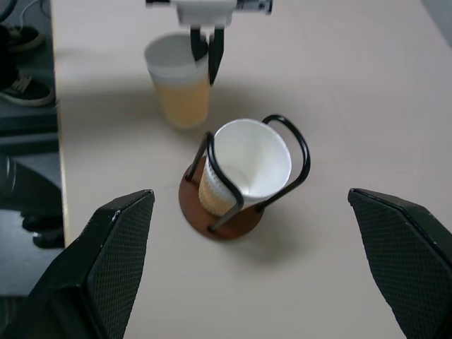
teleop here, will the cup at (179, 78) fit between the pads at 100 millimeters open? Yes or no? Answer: Yes
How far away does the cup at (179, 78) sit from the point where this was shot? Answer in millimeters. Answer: 278 millimeters
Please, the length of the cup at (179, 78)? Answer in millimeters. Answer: 106 millimeters
